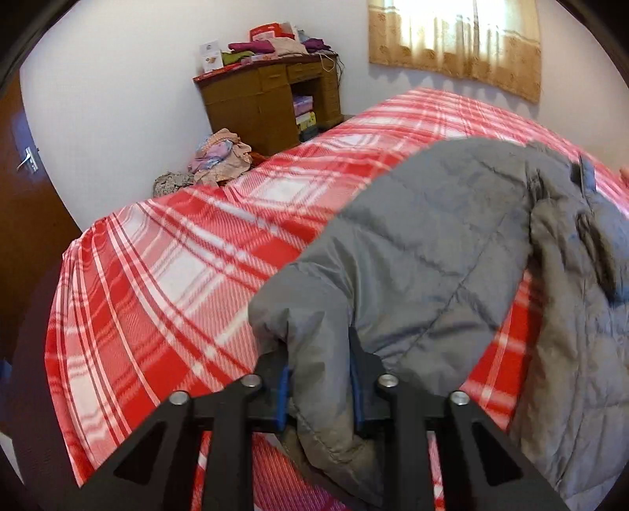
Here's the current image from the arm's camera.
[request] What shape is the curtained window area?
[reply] Roughly rectangular
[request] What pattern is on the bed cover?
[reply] It has a red and white plaid pattern.
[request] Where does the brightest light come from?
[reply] The curtained window
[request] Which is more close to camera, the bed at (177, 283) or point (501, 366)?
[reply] point (501, 366)
